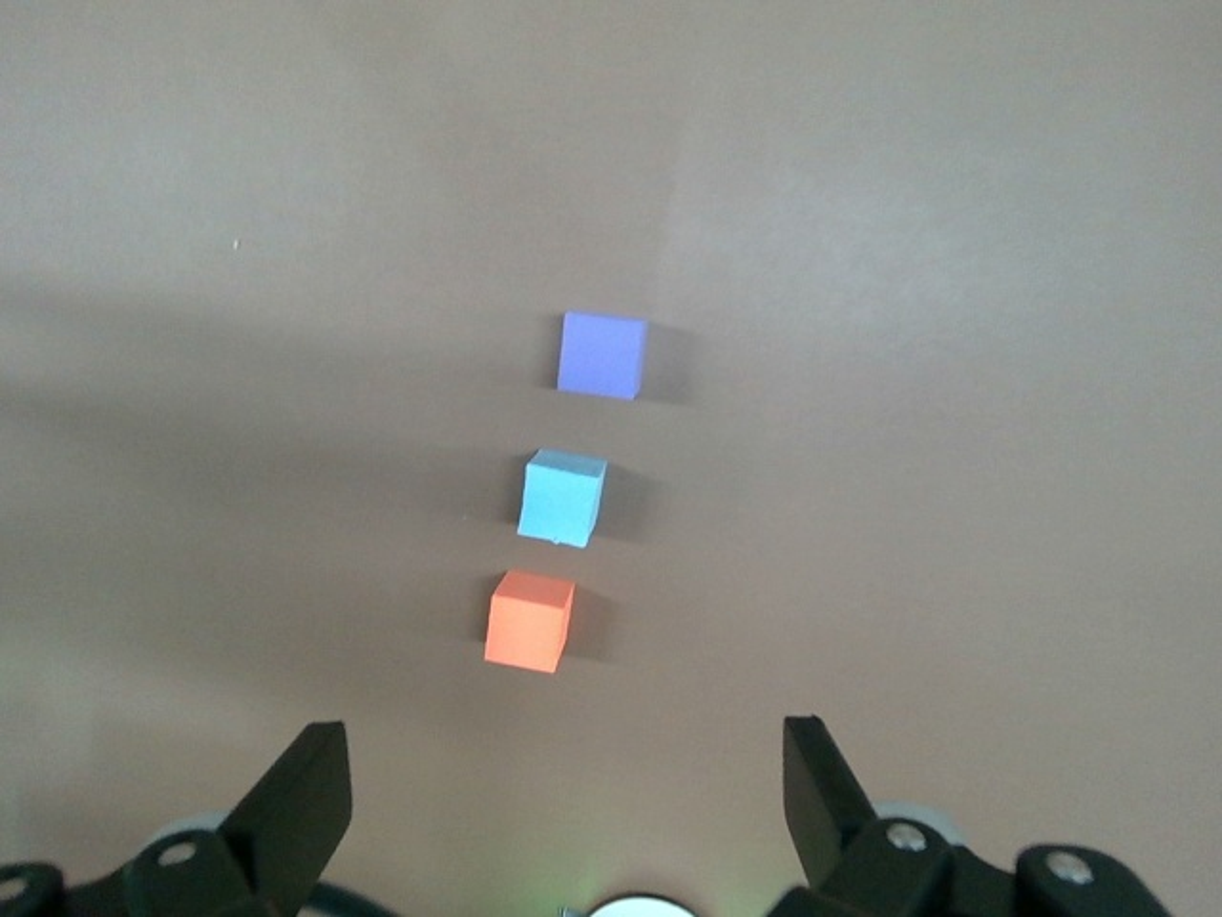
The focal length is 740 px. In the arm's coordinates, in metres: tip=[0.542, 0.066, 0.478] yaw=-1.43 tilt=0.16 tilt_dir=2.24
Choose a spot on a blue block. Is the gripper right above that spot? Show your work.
Blue block: pixel (562, 495)
Going straight down, the gripper lands at: (674, 422)
Error right in the picture ≈ -0.086 m
Error up in the picture ≈ -0.050 m
Picture right, in the arm's axes = (cos(yaw), sin(yaw)) = (cos(-1.43), sin(-1.43)) = (0.140, -0.990)
Picture up, in the arm's axes = (-sin(yaw), cos(yaw)) = (0.990, 0.140)
Move = error right × picture right + error up × picture up = -0.086 × (0.140, -0.990) + (-0.050) × (0.990, 0.140) = (-0.062, 0.078) m
Goal = tip + move = (0.542, 0.066) + (-0.062, 0.078) = (0.480, 0.144) m
Distance to move = √((-0.062)² + 0.078²) = 0.100 m
Lined up (within 0.02 m)? 0.100 ≥ 0.02, so no
